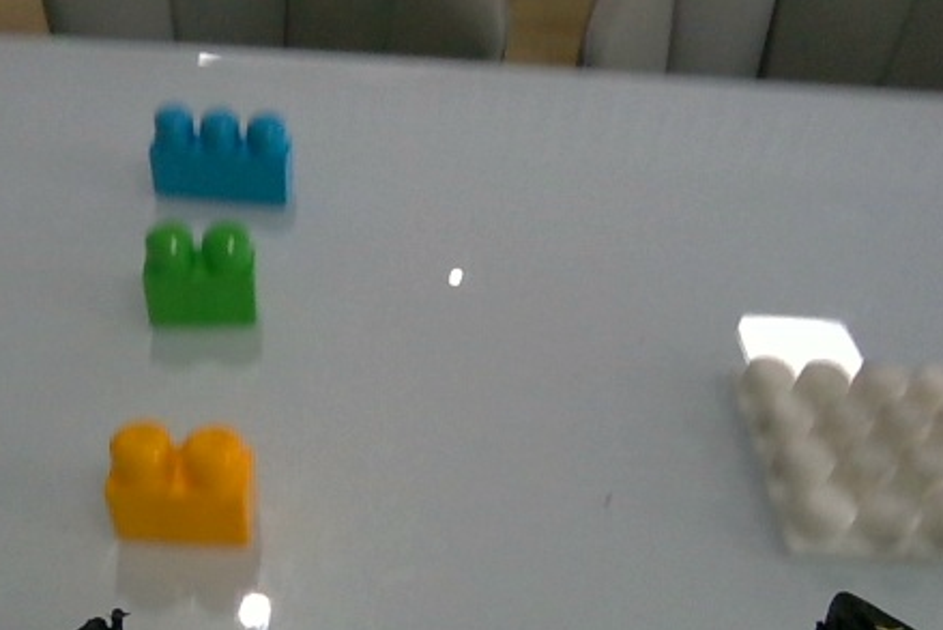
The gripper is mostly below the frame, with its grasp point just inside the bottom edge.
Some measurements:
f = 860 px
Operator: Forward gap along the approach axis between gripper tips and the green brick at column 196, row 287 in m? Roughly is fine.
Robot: The green brick at column 196, row 287 is 0.39 m ahead.
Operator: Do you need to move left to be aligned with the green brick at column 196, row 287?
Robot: yes
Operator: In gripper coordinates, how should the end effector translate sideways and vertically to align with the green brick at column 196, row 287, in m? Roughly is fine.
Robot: You'd move 0.11 m to the left and 0.11 m down.
